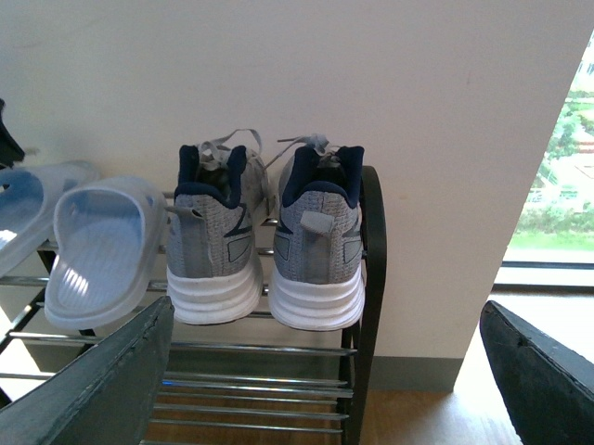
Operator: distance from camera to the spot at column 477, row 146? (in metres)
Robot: 0.464 m.
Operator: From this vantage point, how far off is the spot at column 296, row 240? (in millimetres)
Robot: 276 mm.
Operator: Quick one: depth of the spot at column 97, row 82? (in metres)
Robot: 0.443 m.
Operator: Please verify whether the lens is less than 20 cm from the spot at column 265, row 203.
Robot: No.
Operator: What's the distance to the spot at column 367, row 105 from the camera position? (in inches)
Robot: 17.4 in.
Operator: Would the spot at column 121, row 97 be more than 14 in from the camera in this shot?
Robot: Yes.
